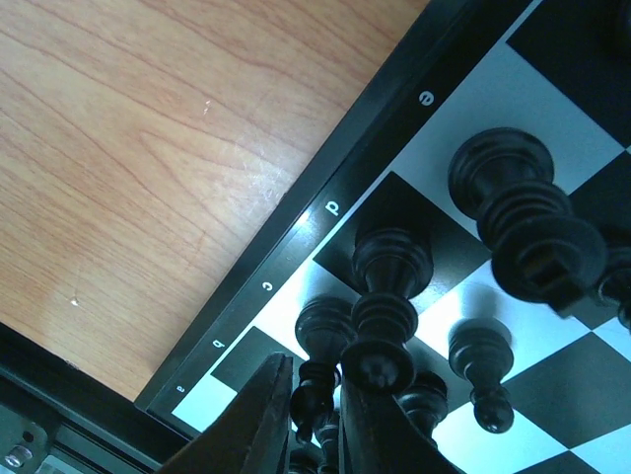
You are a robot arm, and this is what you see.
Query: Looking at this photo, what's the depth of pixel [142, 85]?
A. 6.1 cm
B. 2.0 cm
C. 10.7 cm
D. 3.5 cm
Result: C
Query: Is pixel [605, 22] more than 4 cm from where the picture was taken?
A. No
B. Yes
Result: B
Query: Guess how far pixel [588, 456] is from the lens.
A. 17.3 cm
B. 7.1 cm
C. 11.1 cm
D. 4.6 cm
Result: C
